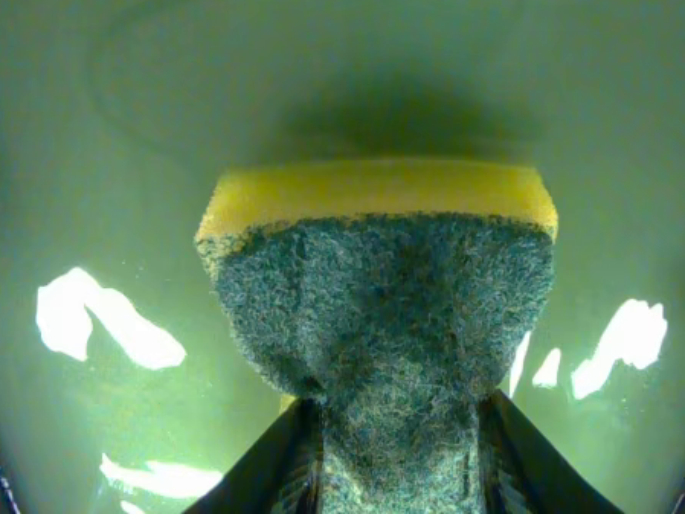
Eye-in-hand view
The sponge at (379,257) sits 3.9 cm from the gripper's fingertips.
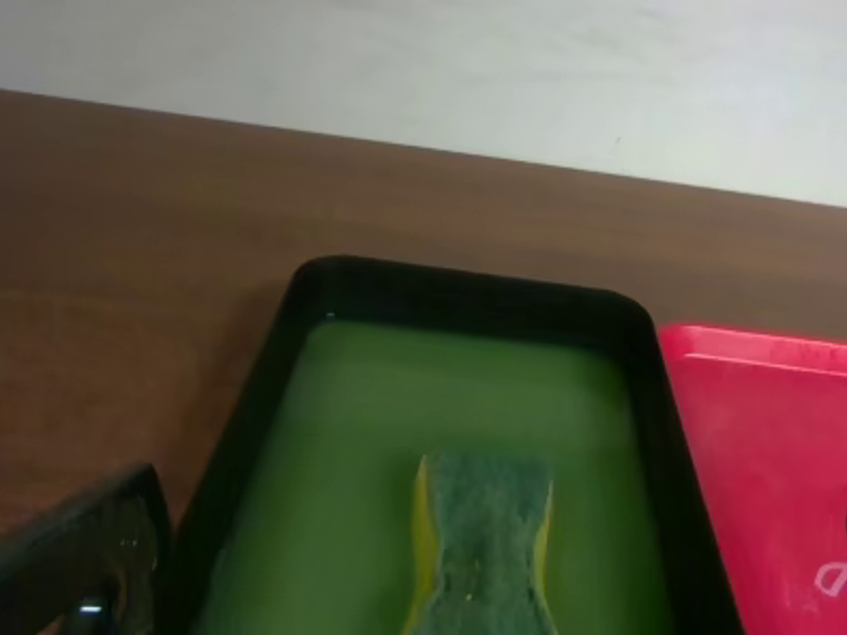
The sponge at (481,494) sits 18.5 cm from the gripper's fingertips.
